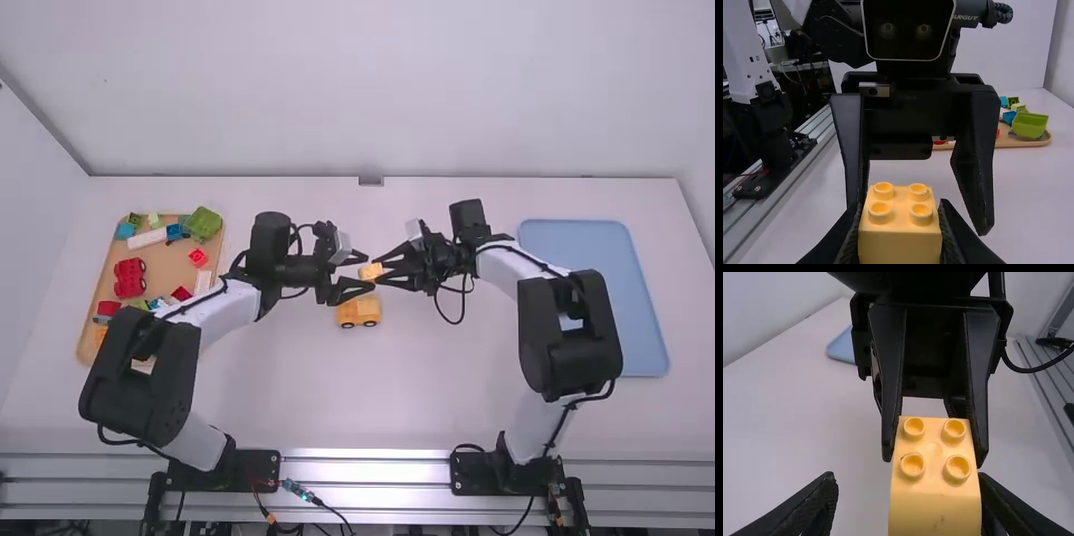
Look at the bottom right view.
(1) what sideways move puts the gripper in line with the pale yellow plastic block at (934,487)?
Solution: 0.010 meters right.
